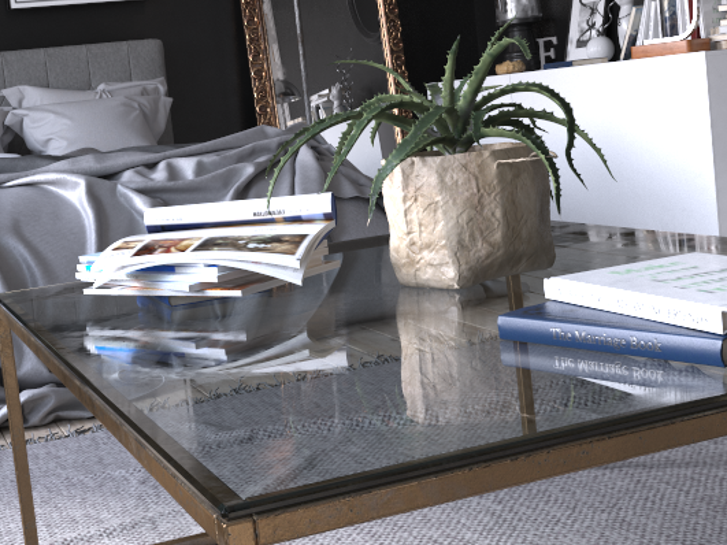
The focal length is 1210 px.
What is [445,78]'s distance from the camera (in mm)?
1753

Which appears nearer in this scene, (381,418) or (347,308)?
(381,418)

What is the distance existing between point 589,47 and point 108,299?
438cm

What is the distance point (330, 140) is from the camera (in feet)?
23.4

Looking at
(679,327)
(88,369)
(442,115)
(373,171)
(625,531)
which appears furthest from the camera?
(373,171)

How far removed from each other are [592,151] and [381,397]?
15.0ft

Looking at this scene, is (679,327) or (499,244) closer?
(679,327)

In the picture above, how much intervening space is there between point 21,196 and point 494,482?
3.42 metres

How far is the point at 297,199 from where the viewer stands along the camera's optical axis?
6.38 feet

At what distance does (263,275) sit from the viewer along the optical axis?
1827 millimetres

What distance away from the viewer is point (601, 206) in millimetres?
5569

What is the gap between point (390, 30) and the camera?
286 inches

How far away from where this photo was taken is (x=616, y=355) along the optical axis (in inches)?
49.4

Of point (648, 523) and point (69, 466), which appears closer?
point (648, 523)

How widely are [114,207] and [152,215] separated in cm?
221

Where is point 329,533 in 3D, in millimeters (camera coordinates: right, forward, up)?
(-69, 2425, -513)

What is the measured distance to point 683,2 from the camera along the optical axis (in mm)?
5324

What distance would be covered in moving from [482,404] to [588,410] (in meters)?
0.10

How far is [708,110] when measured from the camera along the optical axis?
15.8 ft

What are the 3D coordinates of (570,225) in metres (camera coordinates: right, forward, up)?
(0.40, 2.35, 0.09)

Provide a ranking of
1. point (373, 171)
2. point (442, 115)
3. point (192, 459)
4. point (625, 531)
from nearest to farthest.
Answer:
point (192, 459) → point (442, 115) → point (625, 531) → point (373, 171)

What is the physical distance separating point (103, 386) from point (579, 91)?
4.53 metres

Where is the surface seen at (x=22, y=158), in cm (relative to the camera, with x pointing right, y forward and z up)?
(-129, 450, 43)
